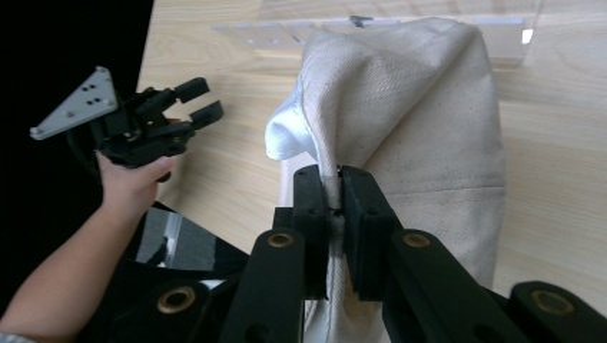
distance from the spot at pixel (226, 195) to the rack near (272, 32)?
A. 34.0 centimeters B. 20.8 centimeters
B.
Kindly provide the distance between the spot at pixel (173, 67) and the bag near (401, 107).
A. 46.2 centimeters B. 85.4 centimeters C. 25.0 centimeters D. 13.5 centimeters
A.
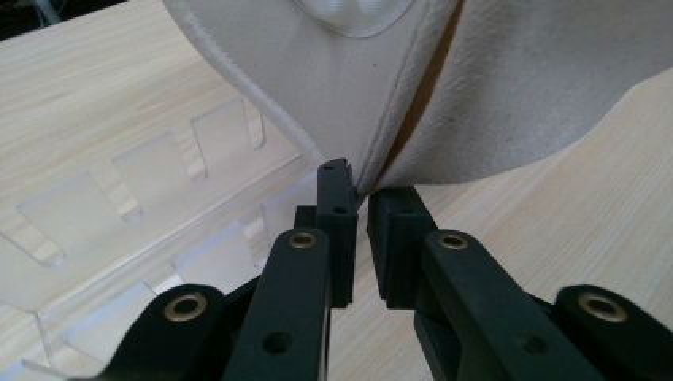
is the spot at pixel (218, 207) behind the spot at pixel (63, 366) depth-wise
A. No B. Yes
B.
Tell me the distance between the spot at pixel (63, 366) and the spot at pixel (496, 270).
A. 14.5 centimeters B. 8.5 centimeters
A.
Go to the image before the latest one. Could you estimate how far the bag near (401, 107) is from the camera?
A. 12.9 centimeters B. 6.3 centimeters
A.
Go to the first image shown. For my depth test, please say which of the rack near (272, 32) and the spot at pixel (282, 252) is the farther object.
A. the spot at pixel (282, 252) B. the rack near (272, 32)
B.
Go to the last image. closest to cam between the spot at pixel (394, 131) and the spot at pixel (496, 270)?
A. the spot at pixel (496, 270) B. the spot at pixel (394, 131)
A.
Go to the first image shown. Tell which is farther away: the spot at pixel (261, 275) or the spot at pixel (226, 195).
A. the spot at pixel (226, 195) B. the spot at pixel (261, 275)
A.
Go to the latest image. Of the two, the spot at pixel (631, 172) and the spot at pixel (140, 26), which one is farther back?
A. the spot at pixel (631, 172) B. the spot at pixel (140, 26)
B.
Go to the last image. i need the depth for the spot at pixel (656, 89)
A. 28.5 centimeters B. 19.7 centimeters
A.
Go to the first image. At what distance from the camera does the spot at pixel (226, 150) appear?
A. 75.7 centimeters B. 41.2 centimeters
B.
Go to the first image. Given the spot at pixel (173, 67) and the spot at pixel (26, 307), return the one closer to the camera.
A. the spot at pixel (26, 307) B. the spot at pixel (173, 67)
A.
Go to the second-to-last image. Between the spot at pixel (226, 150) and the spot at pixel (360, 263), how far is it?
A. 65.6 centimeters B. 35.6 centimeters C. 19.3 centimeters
B.
